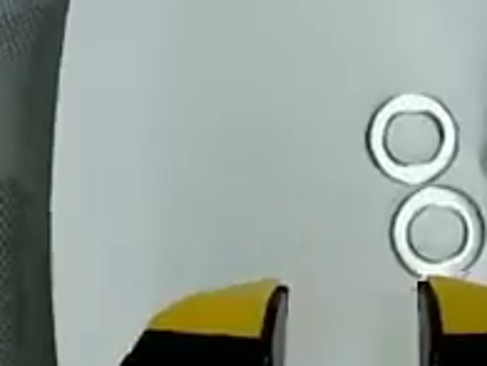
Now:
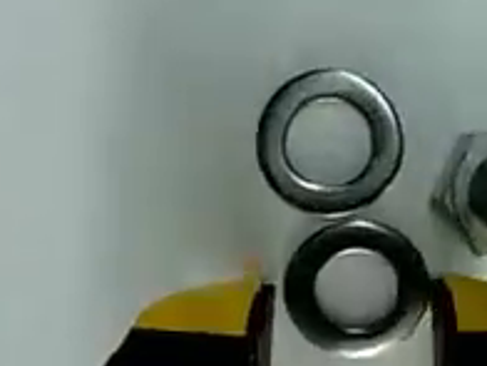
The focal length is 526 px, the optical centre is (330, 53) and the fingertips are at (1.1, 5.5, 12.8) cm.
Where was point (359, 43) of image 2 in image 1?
[421, 72]
